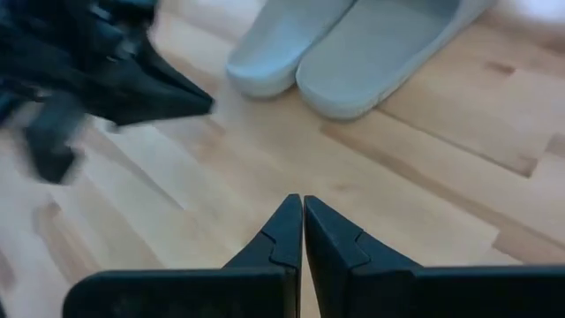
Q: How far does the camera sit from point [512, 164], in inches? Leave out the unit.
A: 8
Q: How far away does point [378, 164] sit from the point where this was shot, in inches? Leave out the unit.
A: 9
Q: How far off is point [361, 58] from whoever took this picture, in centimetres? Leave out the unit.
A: 26
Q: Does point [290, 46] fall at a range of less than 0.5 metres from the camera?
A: Yes.
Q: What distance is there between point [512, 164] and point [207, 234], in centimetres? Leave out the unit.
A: 25
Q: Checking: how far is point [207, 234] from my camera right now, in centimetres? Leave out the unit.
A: 25
